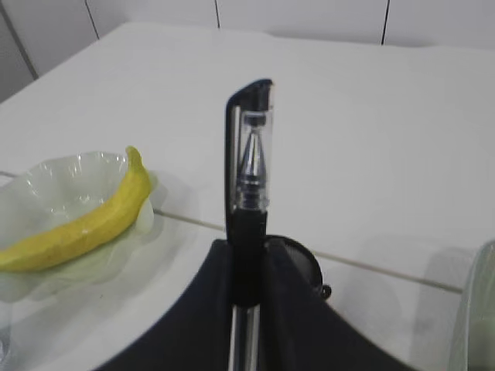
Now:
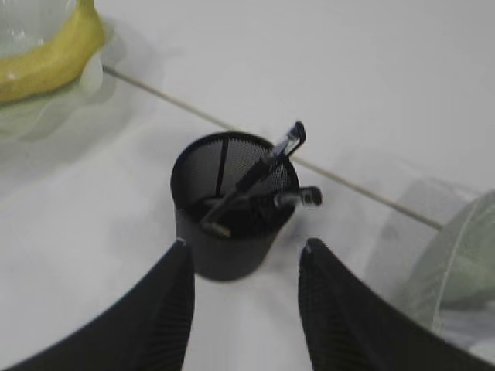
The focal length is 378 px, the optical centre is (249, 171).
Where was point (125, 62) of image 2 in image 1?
[168, 203]
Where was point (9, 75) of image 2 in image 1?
[83, 231]
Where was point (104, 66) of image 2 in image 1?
[154, 208]
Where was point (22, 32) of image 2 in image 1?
[87, 196]
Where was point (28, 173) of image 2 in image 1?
[101, 308]
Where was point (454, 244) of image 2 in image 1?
[469, 299]
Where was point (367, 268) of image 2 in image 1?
[411, 344]
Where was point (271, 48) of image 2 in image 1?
[283, 167]
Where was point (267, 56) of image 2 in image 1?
[281, 175]
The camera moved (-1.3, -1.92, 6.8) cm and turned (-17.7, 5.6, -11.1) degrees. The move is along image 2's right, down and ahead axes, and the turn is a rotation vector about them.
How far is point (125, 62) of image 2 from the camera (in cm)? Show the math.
In image 1: (168, 203)
Lens distortion: small
With the camera's turn undone = (168, 203) rotated by (17.7, -5.6, 11.1) degrees = (132, 63)
Shift in x = 132 − 125 = 7 px, too small to triangulate
Depth ≈ 42.3 cm
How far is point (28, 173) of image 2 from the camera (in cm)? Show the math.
In image 1: (101, 308)
Lens distortion: small
With the camera's turn undone = (101, 308) rotated by (17.7, -5.6, 11.1) degrees = (53, 156)
Shift in x = 53 − 28 = 25 px
Pixels from centre = 53 − 249 = -196 px
Depth = (focal length × move right − pixels from centre × move ahead) ÷ shift = (378 × (-1.3) − (-196) × 6.8) ÷ 25 = (-491.4 − (-1332.8)) ÷ 25 = 841.4 ÷ 25 = 33.7 cm
